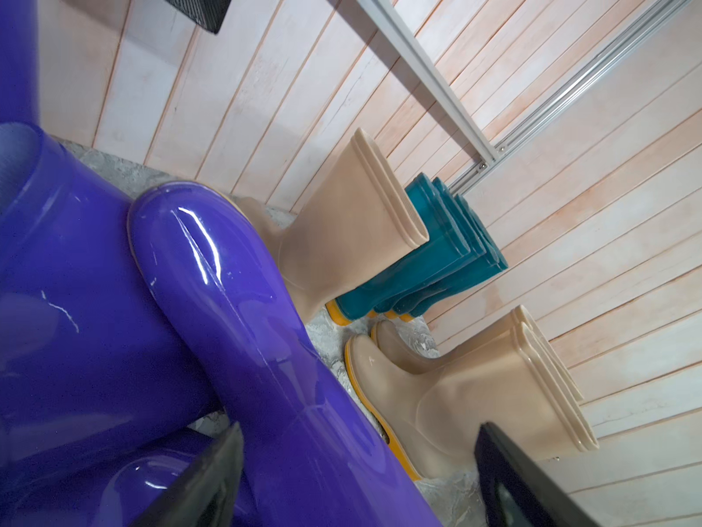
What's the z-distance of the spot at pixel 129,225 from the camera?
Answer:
Maybe 19.8 centimeters.
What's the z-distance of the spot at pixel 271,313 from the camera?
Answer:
Maybe 22.5 centimeters.
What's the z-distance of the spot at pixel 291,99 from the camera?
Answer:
Maybe 50.5 centimeters.
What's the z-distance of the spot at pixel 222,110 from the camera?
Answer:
Maybe 47.7 centimeters.
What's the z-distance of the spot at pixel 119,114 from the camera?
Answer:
Maybe 42.6 centimeters.
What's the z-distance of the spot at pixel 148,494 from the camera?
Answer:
Maybe 17.5 centimeters.
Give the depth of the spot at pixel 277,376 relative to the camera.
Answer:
I'd say 20.2 centimeters.
